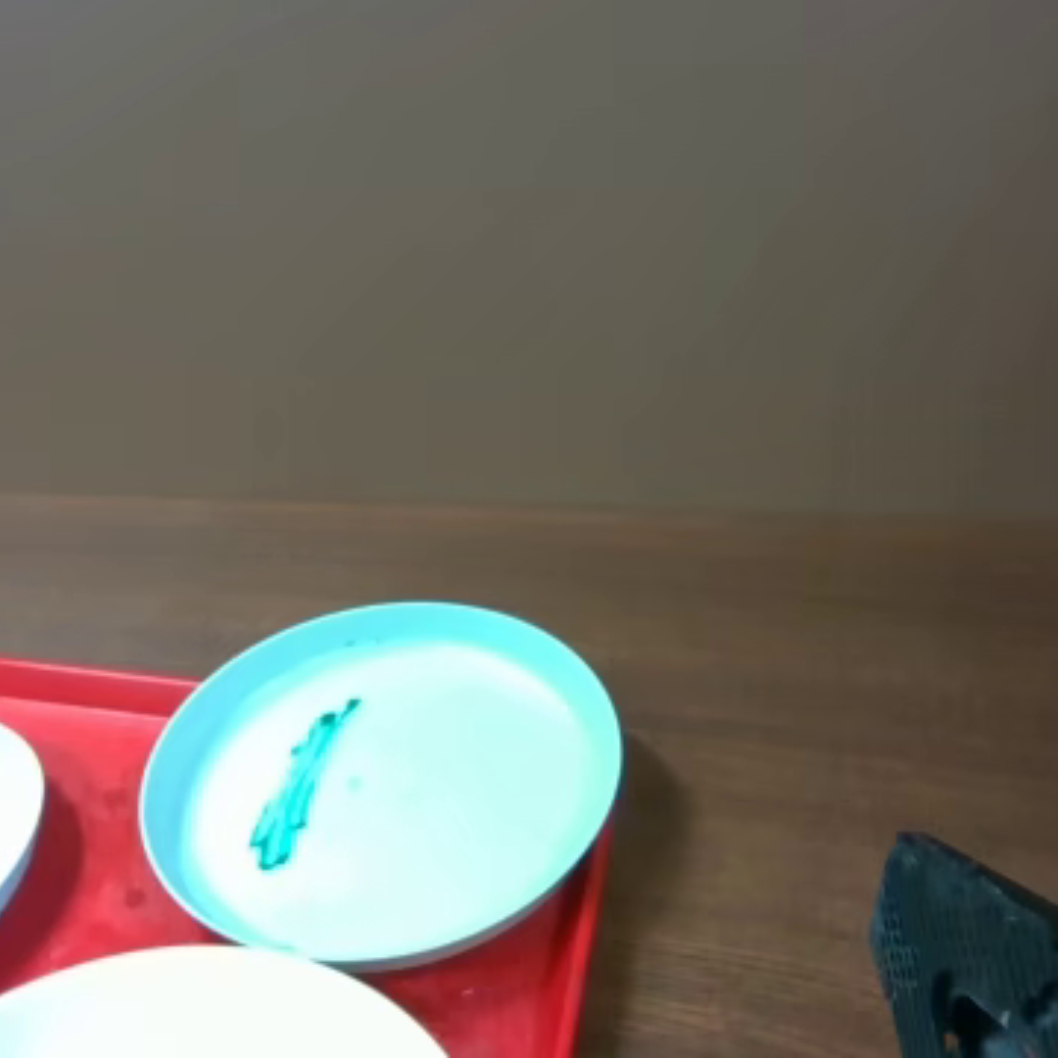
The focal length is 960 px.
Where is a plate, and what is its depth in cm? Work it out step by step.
Location: (383, 768)
Opposite edges: (142, 786), (615, 786)
Size in the image = 615 - 142 = 473 px
True size ≈ 18.0 cm
Depth = focal length · true size / size in the image = 960 · 18.0 / 473 = 36.5 cm
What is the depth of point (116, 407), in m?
0.707
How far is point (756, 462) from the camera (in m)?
0.598
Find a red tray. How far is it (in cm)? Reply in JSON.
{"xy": [495, 1000], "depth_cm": 29.7}
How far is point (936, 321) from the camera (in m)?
0.538
